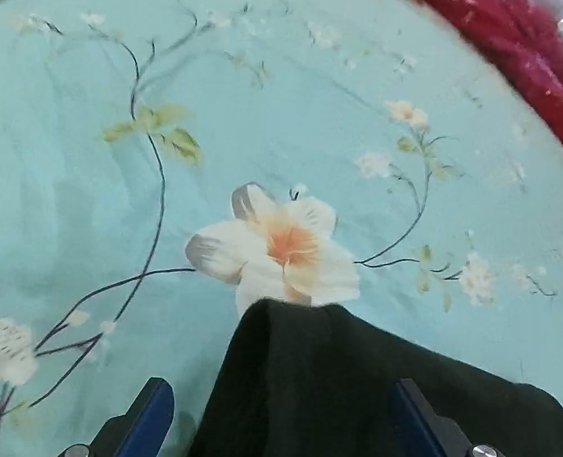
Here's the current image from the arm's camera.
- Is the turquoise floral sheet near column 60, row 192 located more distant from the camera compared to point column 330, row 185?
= no
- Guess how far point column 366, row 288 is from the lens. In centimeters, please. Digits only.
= 24.1
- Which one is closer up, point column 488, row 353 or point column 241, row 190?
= point column 241, row 190
